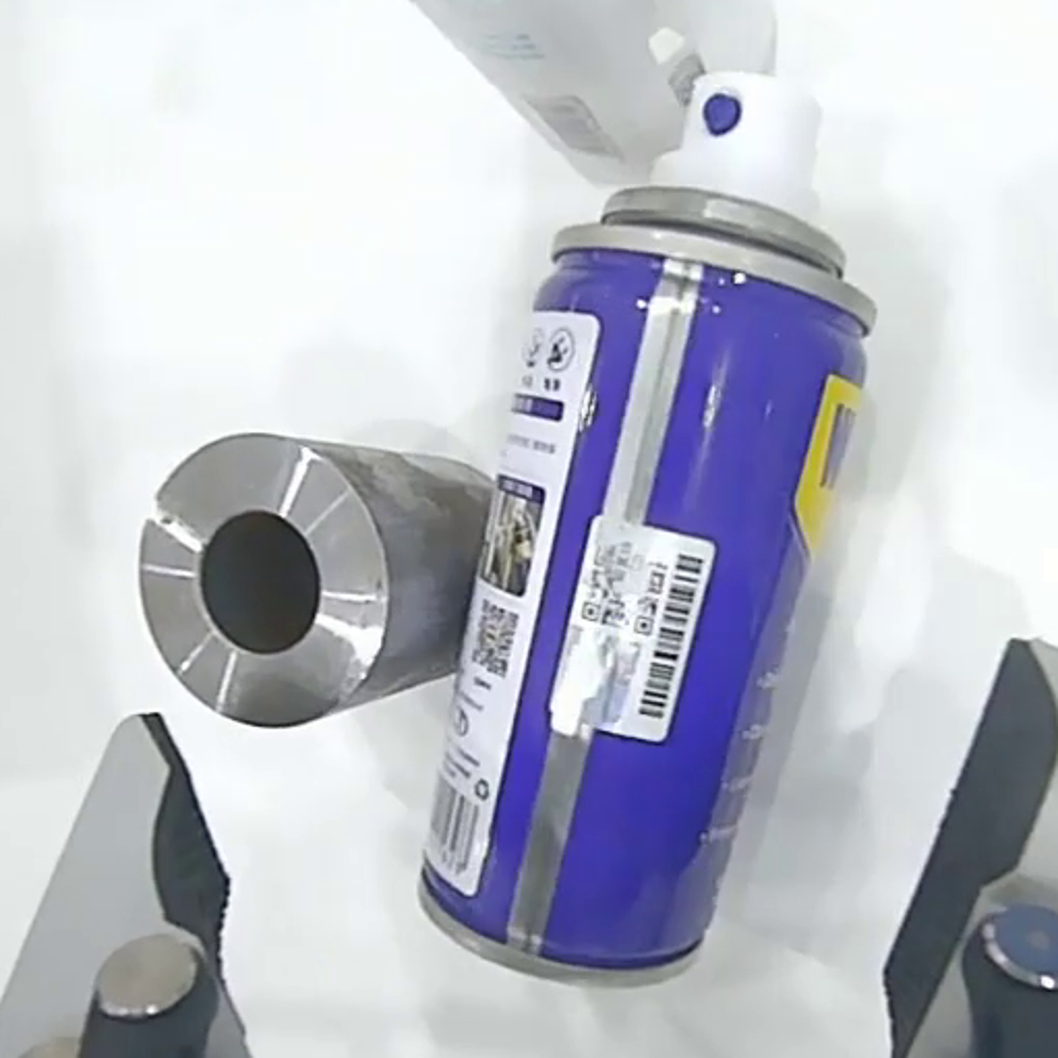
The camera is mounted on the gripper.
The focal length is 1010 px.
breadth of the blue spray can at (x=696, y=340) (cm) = 4.2
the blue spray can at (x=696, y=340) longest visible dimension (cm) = 11.6
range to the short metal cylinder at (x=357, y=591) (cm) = 12.4
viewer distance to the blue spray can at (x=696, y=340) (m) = 0.115
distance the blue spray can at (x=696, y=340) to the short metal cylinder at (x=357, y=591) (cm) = 5.1
